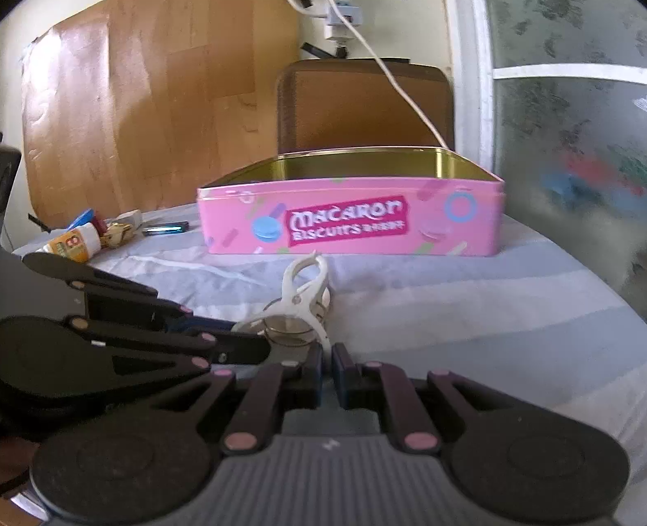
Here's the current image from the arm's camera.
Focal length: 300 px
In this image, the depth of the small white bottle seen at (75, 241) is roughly 12 inches.
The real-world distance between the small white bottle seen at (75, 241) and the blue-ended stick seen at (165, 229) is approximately 5 inches.
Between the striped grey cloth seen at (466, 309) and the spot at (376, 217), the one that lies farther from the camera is the spot at (376, 217).
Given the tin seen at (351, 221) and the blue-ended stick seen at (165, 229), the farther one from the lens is the blue-ended stick.
